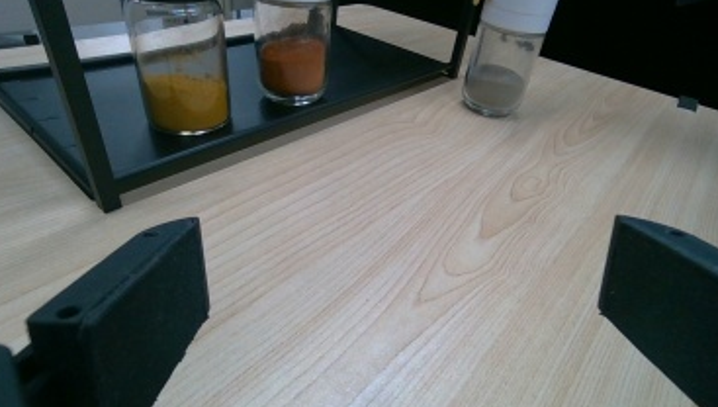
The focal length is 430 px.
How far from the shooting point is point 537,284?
0.243 m

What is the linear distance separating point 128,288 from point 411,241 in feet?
0.680

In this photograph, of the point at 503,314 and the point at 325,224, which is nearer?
the point at 503,314

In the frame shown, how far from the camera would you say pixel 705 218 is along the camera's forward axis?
0.330 m

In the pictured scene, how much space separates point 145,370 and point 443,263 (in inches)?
7.80

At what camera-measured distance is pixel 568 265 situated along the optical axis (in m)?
0.261

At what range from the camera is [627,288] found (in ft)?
0.299

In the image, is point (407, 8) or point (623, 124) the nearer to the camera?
point (623, 124)

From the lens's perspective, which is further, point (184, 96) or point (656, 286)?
point (184, 96)

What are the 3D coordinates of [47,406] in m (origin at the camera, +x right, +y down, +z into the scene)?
(-0.040, 0.026, 0.053)

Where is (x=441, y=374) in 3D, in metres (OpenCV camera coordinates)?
(0.036, 0.075, 0.186)

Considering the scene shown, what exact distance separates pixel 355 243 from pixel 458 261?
6.2 centimetres

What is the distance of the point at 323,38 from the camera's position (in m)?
0.362

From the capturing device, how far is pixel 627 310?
0.091 m

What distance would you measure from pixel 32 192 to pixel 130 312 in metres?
0.246

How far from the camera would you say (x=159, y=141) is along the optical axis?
0.305m

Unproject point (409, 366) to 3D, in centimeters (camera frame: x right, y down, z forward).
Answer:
(2.2, 7.2, 18.7)

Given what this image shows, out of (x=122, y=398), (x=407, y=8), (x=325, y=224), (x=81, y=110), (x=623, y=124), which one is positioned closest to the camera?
(x=122, y=398)

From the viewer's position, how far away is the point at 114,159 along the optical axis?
28.2 centimetres

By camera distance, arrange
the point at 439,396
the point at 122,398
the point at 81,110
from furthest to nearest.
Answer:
the point at 81,110 > the point at 439,396 > the point at 122,398

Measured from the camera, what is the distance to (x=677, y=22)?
2.186ft

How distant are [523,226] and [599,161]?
0.155 m

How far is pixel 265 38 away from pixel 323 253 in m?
0.208
